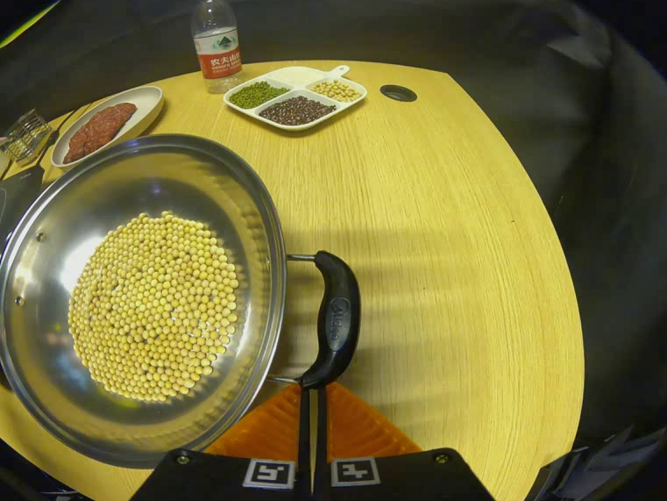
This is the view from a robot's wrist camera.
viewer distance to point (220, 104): 33.3 centimeters.
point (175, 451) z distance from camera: 5.5 centimeters.
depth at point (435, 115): 33.5 centimeters.
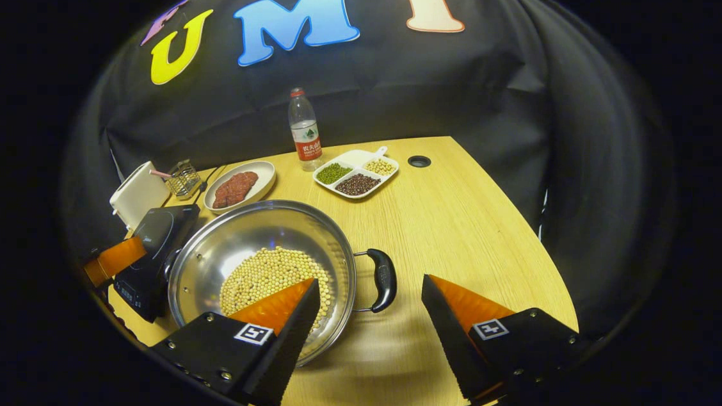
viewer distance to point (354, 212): 36.2 centimeters.
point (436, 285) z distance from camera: 12.2 centimeters.
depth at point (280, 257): 28.5 centimeters.
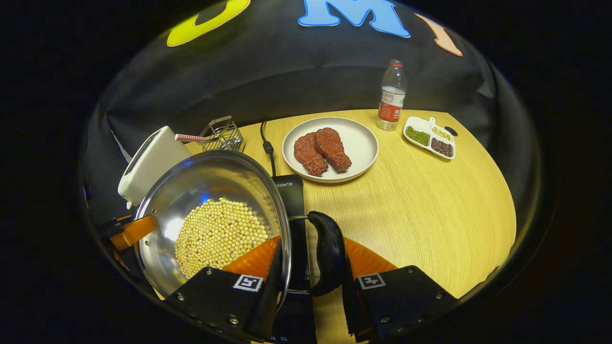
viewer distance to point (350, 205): 26.5 centimeters.
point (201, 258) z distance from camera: 15.1 centimeters.
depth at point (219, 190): 21.1 centimeters.
